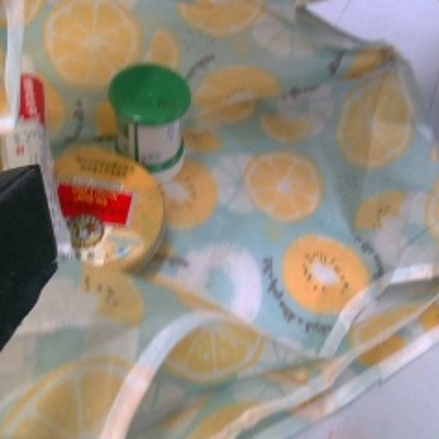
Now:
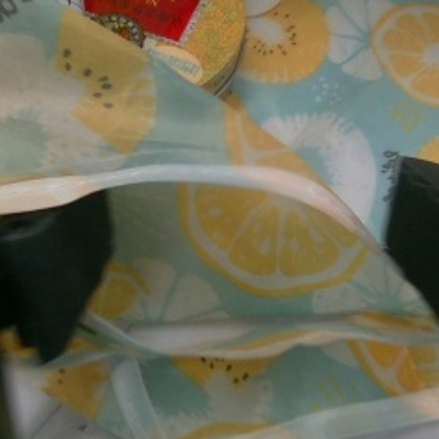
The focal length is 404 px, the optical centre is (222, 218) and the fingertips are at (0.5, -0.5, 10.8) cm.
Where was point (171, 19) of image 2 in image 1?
[118, 211]
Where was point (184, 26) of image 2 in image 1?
[127, 214]
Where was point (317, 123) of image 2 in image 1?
[219, 249]
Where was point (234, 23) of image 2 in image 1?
[156, 205]
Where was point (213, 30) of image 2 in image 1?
[145, 213]
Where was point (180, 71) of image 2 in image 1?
[130, 247]
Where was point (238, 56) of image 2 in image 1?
[162, 224]
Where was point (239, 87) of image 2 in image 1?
[166, 236]
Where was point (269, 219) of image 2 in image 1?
[205, 341]
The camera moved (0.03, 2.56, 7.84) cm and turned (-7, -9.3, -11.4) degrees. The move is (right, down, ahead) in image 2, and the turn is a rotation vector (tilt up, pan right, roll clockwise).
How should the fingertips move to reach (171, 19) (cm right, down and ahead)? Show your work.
Same point in image 1: (118, 211)
Lens distortion: small
Without the rotation = (118, 211) rotated by (7, 9.3, 11.4) degrees = (193, 149)
Parallax in y = 149 − 19 = 130 px
Pixels from centre = 149 − 218 = -69 px
Depth = (focal length × move down − pixels from centre × move ahead) / parallax = (404 × 2.56 − (-69) × 7.84) / 130 = (1034.24 − (-540.96)) / 130 = 1575.2 / 130 = 12.1 cm
Right of the camera = (x − centre x) × depth / focal length = (171 − 222) × 12.1 / 404 = -1.5 cm
Down from the camera = (y − centre y) × depth / focal length = (19 − 218) × 12.1 / 404 = -6.0 cm
From the fingertips = (right, down, depth) − fingertips = (-1.5, -6.0, 12.1) − (0.5, -0.5, 10.8) = (-2.0, -5.5, 1.3) cm
If I closed now, would that point be between the fingertips? no
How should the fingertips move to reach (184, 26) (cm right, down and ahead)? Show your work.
Same point in image 1: (127, 214)
Lens distortion: small
Without the rotation = (127, 214) rotated by (7, 9.3, 11.4) degrees = (201, 153)
Parallax in y = 153 − 26 = 127 px
Pixels from centre = 153 − 218 = -65 px
Depth = (focal length × move down − pixels from centre × move ahead) / parallax = (404 × 2.56 − (-65) × 7.84) / 127 = (1034.24 − (-509.6)) / 127 = 1543.84 / 127 = 12.2 cm
Right of the camera = (x − centre x) × depth / focal length = (184 − 222) × 12.2 / 404 = -1.1 cm
Down from the camera = (y − centre y) × depth / focal length = (26 − 218) × 12.2 / 404 = -5.8 cm
From the fingertips = (right, down, depth) − fingertips = (-1.1, -5.8, 12.2) − (0.5, -0.5, 10.8) = (-1.6, -5.3, 1.4) cm
If I closed now, would that point be between the fingertips? no
